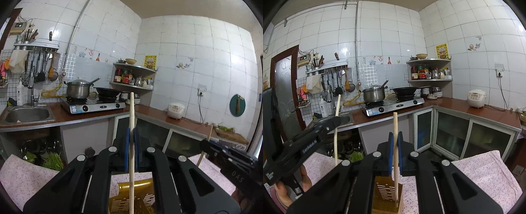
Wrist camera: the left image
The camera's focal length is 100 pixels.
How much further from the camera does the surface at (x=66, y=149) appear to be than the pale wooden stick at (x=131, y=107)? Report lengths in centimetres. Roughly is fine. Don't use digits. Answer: fifty-four centimetres
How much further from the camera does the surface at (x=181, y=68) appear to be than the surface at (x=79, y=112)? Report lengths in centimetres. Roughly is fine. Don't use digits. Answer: sixty-seven centimetres
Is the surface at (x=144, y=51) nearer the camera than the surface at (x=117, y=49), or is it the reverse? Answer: the surface at (x=117, y=49)
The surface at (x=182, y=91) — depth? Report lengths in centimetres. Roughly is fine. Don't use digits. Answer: one hundred forty-five centimetres
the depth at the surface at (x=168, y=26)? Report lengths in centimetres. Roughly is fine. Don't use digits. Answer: one hundred forty-three centimetres
